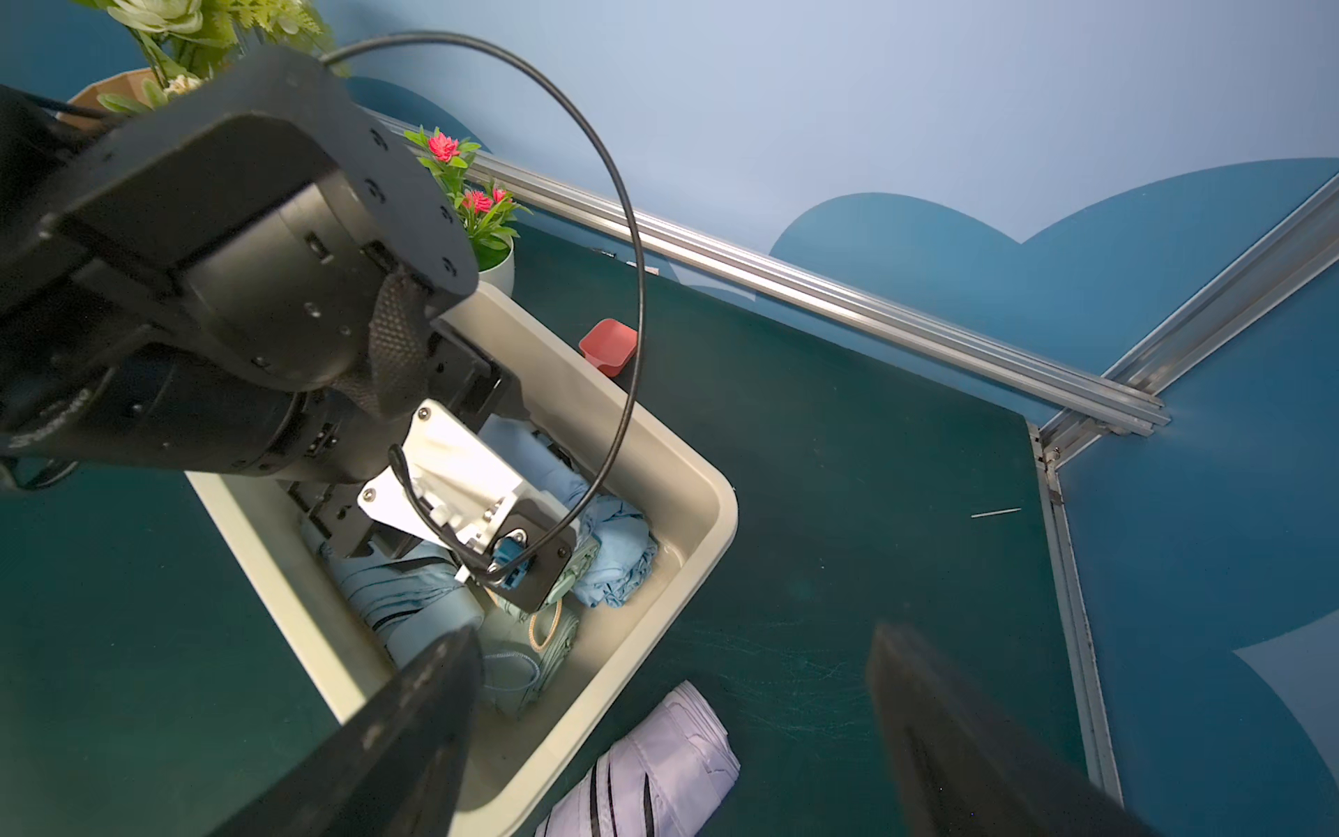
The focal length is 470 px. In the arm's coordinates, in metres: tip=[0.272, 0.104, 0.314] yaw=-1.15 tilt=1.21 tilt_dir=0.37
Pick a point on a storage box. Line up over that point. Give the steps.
Storage box: at (662, 478)
Spot straight below the gripper: (619, 802)
Offset right in the picture ≈ 0.015 m
Offset up in the picture ≈ 0.170 m
Picture right, in the arm's axes = (cos(yaw), sin(yaw)) = (cos(-1.15), sin(-1.15)) = (0.408, -0.913)
Picture up, in the arm's axes = (-sin(yaw), cos(yaw)) = (0.913, 0.408)
Move = offset right * picture right + offset up * picture up = 0.015 * (0.408, -0.913) + 0.170 * (0.913, 0.408) = (0.161, 0.056) m
Goal = tip + move = (0.272, 0.104) + (0.161, 0.056) = (0.433, 0.160) m
Distance to move = sqrt(0.161^2 + 0.056^2) = 0.170 m
Lined up before moving (within 0.02 m)? 0.170 >= 0.02, so no
